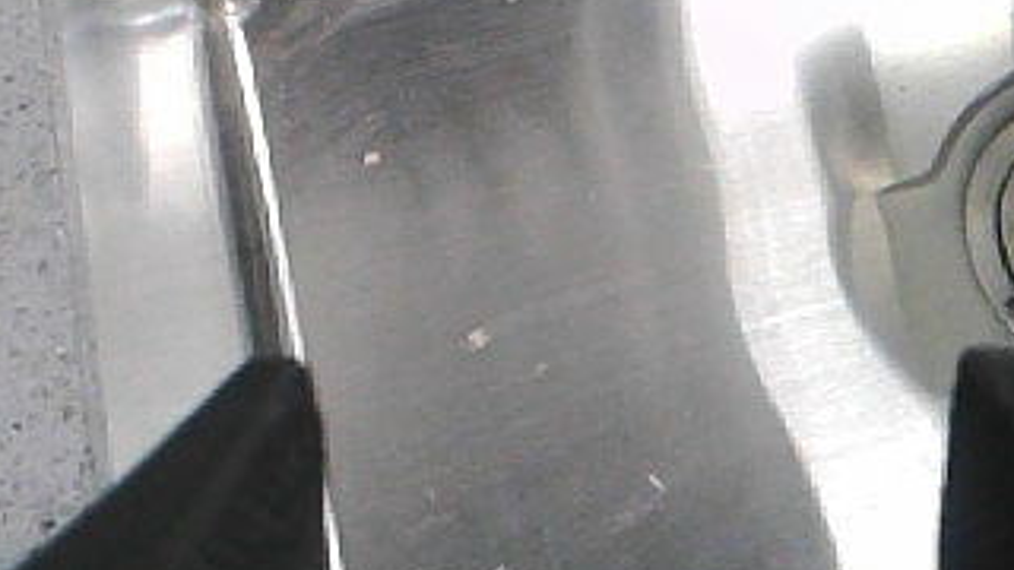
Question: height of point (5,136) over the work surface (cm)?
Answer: approx. 0.0 cm

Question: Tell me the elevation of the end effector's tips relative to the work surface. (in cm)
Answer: approx. 15.7 cm

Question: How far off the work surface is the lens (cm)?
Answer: approx. 27.8 cm

